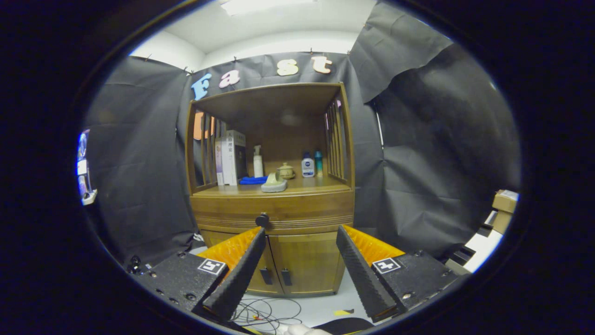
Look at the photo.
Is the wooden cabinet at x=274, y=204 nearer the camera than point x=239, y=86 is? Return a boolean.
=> True
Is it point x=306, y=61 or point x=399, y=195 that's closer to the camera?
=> Point x=399, y=195
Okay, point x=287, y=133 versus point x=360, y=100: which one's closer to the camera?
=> Point x=287, y=133
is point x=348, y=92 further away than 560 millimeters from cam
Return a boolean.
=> True
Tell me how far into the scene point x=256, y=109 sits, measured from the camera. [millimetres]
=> ~612 millimeters
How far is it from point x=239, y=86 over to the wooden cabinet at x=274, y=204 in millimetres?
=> ~1210 millimeters
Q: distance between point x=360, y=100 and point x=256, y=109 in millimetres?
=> ~861 millimeters
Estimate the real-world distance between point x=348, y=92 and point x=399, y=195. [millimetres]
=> ~972 millimeters
